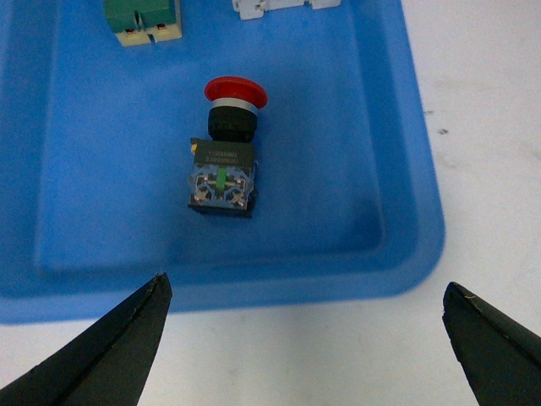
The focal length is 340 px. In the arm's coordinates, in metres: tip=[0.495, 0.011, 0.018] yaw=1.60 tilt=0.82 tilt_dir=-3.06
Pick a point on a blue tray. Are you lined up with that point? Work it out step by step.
Blue tray: at (84, 169)
Where the gripper would land if it went straight down: (293, 291)
Offset right in the picture ≈ -0.134 m
Offset up in the picture ≈ 0.076 m
Picture right, in the arm's axes = (cos(yaw), sin(yaw)) = (cos(1.60), sin(1.60)) = (-0.029, 1.000)
Picture up, in the arm's axes = (-sin(yaw), cos(yaw)) = (-1.000, -0.029)
Move = offset right × picture right + offset up × picture up = -0.134 × (-0.029, 1.000) + 0.076 × (-1.000, -0.029) = (-0.072, -0.136) m
Target = tip + move = (0.495, 0.011) + (-0.072, -0.136) = (0.423, -0.125) m
Length of the move = √((-0.072)² + (-0.136)²) = 0.154 m
Lined up (within 0.02 m)? 0.154 ≥ 0.02, so no
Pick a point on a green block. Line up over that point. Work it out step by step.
Green block: at (142, 13)
Where the gripper would land if it went straight down: (293, 291)
Offset right in the picture ≈ -0.092 m
Offset up in the picture ≈ 0.165 m
Picture right, in the arm's axes = (cos(yaw), sin(yaw)) = (cos(1.60), sin(1.60)) = (-0.029, 1.000)
Picture up, in the arm's axes = (-sin(yaw), cos(yaw)) = (-1.000, -0.029)
Move = offset right × picture right + offset up × picture up = -0.092 × (-0.029, 1.000) + 0.165 × (-1.000, -0.029) = (-0.162, -0.097) m
Target = tip + move = (0.495, 0.011) + (-0.162, -0.097) = (0.333, -0.086) m
Length of the move = √((-0.162)² + (-0.097)²) = 0.189 m
Already lined up (within 0.02 m)? 0.189 ≥ 0.02, so no
